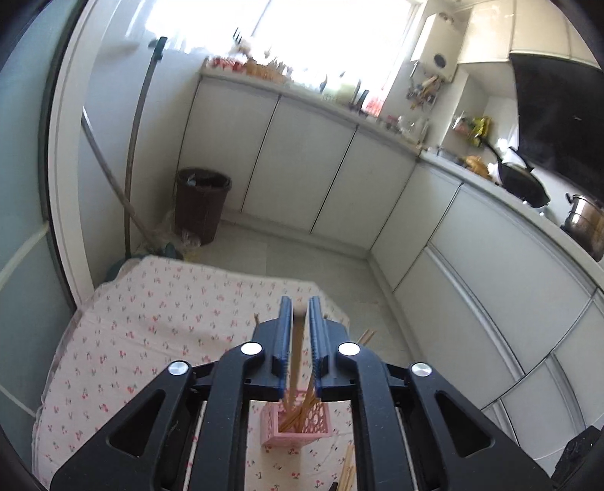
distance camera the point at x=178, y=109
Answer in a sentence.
The point at x=178, y=109 has a depth from the camera of 77.4 cm.
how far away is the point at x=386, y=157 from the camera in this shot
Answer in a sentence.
Judging by eye, the point at x=386, y=157 is 112.0 cm from the camera.
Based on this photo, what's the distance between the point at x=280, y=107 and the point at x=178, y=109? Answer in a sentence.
The actual distance between the point at x=280, y=107 and the point at x=178, y=109 is close to 46.4 cm.
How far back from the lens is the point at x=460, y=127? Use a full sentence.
The camera's distance to the point at x=460, y=127 comes out to 116.4 cm.
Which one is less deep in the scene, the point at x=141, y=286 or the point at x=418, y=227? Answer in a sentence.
Comparing the point at x=141, y=286 and the point at x=418, y=227, the smaller distance from the camera belongs to the point at x=141, y=286.
